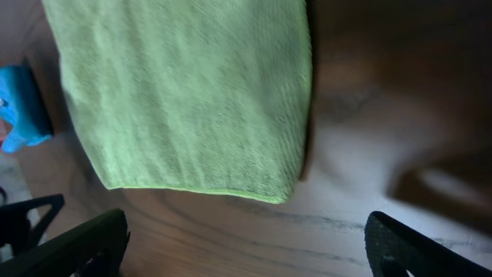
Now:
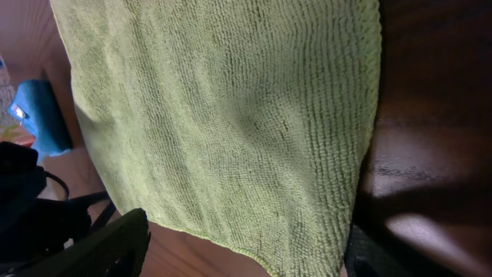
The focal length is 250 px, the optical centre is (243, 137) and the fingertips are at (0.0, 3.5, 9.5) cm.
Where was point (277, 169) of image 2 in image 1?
[241, 107]
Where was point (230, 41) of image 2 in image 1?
[205, 10]
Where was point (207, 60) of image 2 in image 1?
[187, 27]
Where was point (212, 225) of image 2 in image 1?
[189, 174]
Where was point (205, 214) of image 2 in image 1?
[183, 165]
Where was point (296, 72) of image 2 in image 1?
[252, 26]
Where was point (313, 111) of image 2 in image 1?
[263, 51]
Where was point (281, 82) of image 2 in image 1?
[241, 38]
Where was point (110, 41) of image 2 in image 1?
[100, 19]
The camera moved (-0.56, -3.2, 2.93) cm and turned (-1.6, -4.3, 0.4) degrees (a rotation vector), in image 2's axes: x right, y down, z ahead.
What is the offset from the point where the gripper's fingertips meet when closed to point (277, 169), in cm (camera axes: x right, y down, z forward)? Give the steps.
Same point in image 1: (241, 107)
Lens distortion: small
Corrected for the turn = (241, 107) rotated by (1.6, 4.3, -0.4) degrees = (260, 100)
Disparity in y = 100 - 169 = -69 px
Pixels from centre = 100 - 137 = -37 px
Depth = (focal length * move down - pixels from centre * move ahead) / disparity = (250 * (-3.2) - (-37) * 2.93) / (-69) = (-800 - (-108.41)) / (-69) = -691.59 / (-69) = 10.0 cm
Right of the camera = (x - centre x) * depth / focal length = (277 - 243) * 10.0 / 250 = 1.4 cm
Down from the camera = (y - centre y) * depth / focal length = (169 - 137) * 10.0 / 250 = 1.3 cm
From the fingertips = (right, down, depth) - fingertips = (1.4, 1.3, 10.0) - (0.0, 3.5, 9.5) = (1.4, -2.2, 0.5) cm
Would closing now pinch that exact spot? maybe
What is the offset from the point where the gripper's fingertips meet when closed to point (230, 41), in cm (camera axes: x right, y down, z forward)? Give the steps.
Same point in image 1: (205, 10)
Lens distortion: small
Corrected for the turn = (205, 10) rotated by (1.6, 4.3, -0.4) degrees = (223, 2)
Disparity in y = 2 - 41 = -39 px
Pixels from centre = 2 - 137 = -135 px
Depth = (focal length * move down - pixels from centre * move ahead) / disparity = (250 * (-3.2) - (-135) * 2.93) / (-39) = (-800 - (-395.55)) / (-39) = -404.45 / (-39) = 10.4 cm
Right of the camera = (x - centre x) * depth / focal length = (230 - 243) * 10.4 / 250 = -0.5 cm
Down from the camera = (y - centre y) * depth / focal length = (41 - 137) * 10.4 / 250 = -4.0 cm
From the fingertips = (right, down, depth) - fingertips = (-0.5, -4.0, 10.4) - (0.0, 3.5, 9.5) = (-0.5, -7.5, 0.9) cm
Would closing now pinch that exact spot? no
